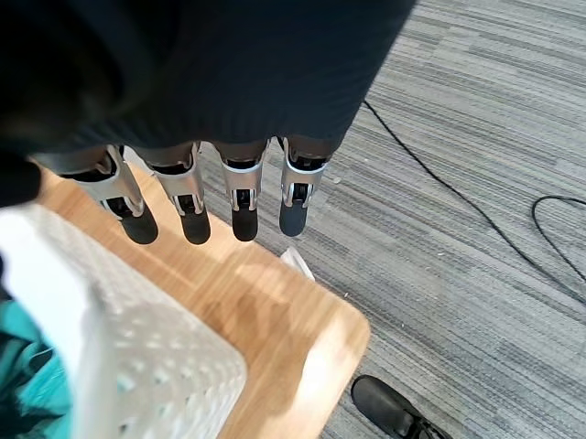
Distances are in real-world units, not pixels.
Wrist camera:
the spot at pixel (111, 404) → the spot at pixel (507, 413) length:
72.7 cm
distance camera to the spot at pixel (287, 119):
6.3 cm
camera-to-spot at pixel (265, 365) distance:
21.0 cm
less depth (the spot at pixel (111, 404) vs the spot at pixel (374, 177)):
the spot at pixel (111, 404)
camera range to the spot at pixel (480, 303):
59.4 cm
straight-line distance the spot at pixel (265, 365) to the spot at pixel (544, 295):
64.7 cm
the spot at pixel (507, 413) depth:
53.8 cm
